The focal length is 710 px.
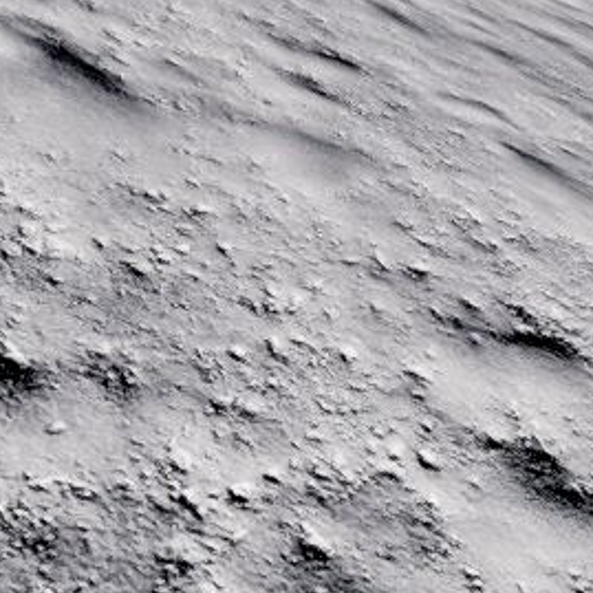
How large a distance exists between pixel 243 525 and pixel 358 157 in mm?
3280

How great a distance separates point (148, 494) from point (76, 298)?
1.02 metres

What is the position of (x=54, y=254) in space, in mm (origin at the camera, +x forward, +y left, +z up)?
(3461, 1076, 221)

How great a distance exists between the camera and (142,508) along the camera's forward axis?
8.58ft

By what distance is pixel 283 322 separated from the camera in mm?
3561

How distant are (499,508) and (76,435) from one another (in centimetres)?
169

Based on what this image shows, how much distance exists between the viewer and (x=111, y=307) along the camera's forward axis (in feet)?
10.8

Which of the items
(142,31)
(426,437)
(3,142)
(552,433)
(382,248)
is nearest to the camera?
(426,437)

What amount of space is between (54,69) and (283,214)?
1.92m

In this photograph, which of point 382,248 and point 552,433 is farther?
point 382,248

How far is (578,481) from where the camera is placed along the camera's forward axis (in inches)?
130

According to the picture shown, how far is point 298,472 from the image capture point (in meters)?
2.90

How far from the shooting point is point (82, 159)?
4.13m

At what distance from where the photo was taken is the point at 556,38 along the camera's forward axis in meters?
12.2

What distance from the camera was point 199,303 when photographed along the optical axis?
3.49m

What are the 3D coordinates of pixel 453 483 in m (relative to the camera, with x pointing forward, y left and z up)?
(3.07, -0.68, -0.78)

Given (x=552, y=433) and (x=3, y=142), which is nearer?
(x=552, y=433)

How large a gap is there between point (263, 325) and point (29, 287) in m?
1.02

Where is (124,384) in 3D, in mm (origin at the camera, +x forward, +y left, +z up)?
(2999, 643, -318)

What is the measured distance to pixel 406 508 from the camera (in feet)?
9.54

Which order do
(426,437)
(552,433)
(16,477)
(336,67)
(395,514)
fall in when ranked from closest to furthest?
(16,477) < (395,514) < (426,437) < (552,433) < (336,67)

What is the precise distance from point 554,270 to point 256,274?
91.1 inches

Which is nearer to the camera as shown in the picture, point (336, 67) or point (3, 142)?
point (3, 142)
